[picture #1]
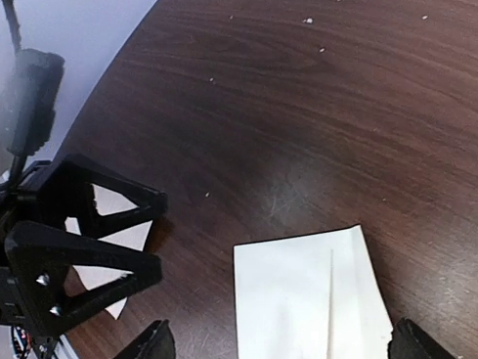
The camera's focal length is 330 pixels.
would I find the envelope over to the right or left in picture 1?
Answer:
right
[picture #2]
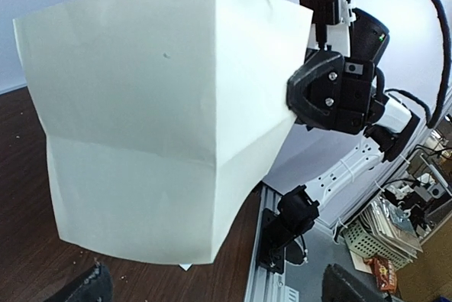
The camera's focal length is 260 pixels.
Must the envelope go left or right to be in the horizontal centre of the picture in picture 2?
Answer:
right
